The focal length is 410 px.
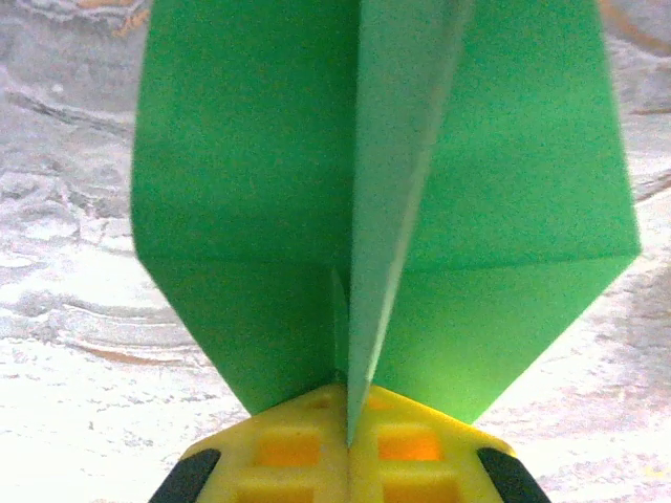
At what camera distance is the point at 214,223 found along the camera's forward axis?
8.5 centimetres

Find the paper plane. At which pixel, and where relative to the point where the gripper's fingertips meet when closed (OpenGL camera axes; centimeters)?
[263,210], offset (-1.7, 4.4, 0.7)

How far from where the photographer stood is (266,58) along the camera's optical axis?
0.248 feet

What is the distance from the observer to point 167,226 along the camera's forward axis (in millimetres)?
85

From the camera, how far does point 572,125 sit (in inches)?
3.50

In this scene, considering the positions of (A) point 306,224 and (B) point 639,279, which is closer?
(A) point 306,224

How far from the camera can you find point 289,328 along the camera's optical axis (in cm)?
9.2

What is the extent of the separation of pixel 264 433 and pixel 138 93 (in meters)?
0.066

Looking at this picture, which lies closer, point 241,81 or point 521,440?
point 241,81

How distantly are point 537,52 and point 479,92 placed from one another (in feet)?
0.045

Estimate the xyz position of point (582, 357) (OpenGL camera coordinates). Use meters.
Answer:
(0.071, -0.031, -0.120)

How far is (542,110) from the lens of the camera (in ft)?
0.284

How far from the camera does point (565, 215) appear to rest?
9.7cm

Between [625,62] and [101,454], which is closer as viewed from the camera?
[625,62]

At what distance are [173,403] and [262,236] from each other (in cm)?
5.6

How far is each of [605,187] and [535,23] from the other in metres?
0.042

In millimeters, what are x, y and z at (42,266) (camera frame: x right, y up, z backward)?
(-65, -3, -88)

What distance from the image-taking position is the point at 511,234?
9.5 centimetres
